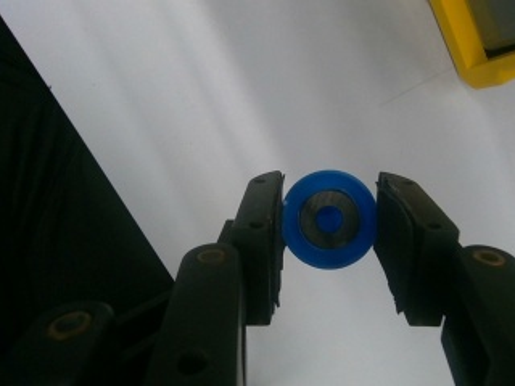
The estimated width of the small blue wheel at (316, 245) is 2.4 cm.
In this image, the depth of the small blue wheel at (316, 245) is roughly 8.9 cm.
